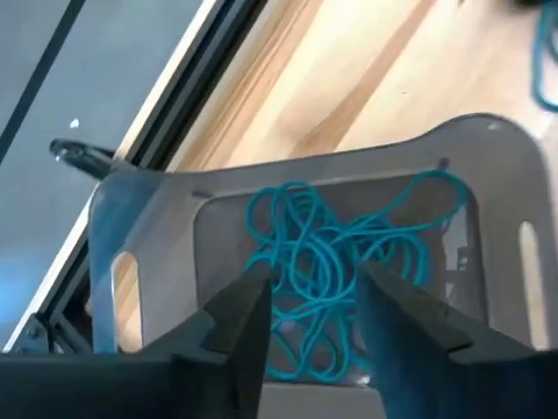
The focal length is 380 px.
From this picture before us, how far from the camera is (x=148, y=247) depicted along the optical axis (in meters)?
0.27

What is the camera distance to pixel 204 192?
0.25m

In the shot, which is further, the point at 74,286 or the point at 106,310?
the point at 74,286

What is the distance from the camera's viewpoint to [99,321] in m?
0.19

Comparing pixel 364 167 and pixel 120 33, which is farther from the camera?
pixel 120 33

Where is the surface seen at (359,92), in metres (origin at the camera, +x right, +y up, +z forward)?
(0.048, 0.070, 0.225)

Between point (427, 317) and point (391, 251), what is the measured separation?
14.5 centimetres

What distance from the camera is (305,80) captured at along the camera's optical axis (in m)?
0.24

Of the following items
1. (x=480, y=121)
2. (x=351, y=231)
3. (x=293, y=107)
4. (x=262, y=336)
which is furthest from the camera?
(x=293, y=107)

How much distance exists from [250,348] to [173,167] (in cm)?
21.6

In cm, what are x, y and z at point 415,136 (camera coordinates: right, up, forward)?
(7.8, 4.1, 21.3)

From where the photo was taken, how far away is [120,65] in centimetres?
140.0

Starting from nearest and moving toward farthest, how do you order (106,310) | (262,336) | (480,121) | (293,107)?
(262,336) < (480,121) < (106,310) < (293,107)

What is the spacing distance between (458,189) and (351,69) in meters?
0.09

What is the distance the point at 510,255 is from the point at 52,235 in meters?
1.66

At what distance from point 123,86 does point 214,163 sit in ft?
4.33

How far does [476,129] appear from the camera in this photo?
0.14 meters

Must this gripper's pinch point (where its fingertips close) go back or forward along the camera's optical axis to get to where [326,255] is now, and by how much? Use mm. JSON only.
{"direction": "forward", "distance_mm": 105}

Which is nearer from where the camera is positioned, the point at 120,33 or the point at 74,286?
the point at 74,286

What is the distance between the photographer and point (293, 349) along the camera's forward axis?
0.734 feet

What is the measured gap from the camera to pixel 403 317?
73 mm

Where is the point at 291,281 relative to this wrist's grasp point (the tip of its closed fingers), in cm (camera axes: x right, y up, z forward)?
(-0.4, -2.2, 11.0)

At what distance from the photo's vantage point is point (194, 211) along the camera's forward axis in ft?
0.84

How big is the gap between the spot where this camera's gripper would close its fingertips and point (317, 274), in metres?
0.11

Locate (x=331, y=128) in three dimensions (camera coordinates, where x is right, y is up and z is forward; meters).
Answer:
(0.032, 0.049, 0.230)

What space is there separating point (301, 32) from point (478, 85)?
0.11 meters

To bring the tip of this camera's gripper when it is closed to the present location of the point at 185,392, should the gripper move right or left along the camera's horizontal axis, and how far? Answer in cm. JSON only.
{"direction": "left", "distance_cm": 2.1}
